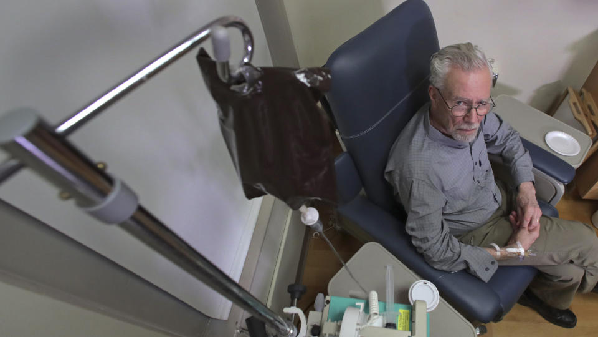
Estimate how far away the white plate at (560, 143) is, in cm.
142.6
